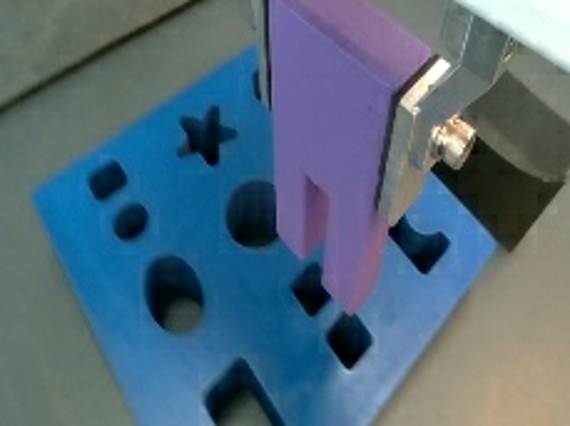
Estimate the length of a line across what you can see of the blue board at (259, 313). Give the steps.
Physical span ≈ 23.9 cm
Edge pixels: (63, 172), (384, 404)
Span in the image = sqrt((384 - 63)^2 + (404 - 172)^2) = 396 px
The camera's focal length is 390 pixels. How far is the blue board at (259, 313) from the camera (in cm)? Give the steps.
Depth = focal length * physical span / span in the image = 390 * 23.9 / 396 = 23.5 cm
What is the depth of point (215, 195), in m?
0.27
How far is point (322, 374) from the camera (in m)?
0.22
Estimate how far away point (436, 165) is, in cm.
35.4
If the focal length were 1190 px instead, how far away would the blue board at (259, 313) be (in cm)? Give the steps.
Depth = focal length * physical span / span in the image = 1190 * 23.9 / 396 = 71.8 cm
